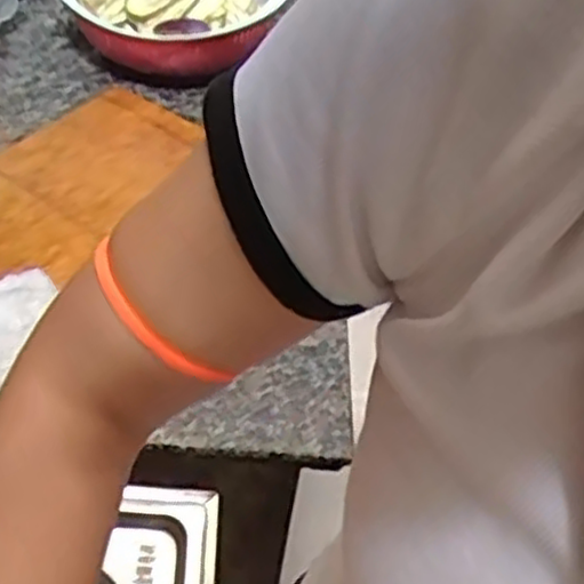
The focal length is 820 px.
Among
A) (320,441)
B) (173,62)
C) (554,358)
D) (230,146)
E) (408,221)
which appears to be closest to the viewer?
(554,358)

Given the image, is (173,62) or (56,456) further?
(173,62)

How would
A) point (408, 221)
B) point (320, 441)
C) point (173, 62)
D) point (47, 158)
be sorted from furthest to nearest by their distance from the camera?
point (173, 62) → point (47, 158) → point (320, 441) → point (408, 221)

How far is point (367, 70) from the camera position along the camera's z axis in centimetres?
21.4

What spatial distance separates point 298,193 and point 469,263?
57 mm

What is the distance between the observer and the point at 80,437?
0.324 m

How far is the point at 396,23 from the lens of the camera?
21.0 cm

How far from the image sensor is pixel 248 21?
0.918 metres

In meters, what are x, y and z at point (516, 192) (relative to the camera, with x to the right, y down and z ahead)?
(0.053, -0.024, 0.198)

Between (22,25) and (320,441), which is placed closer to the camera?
(320,441)

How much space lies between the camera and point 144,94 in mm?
936

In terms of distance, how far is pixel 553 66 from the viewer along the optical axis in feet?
0.638

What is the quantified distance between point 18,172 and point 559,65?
0.689 m

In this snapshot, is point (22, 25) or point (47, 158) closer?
point (47, 158)

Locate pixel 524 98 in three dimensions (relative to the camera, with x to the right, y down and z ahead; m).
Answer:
(0.055, -0.046, 0.197)

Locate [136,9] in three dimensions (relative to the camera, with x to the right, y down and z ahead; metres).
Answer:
(-0.179, -0.326, 0.933)

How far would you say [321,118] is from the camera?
0.749 ft

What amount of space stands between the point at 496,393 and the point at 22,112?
2.616 feet

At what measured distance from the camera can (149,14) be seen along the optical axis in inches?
36.53

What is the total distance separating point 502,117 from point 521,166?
1.3 cm

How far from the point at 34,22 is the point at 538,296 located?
0.982 m

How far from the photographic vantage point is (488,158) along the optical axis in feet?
0.663

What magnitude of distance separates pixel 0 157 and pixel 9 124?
7.1 centimetres
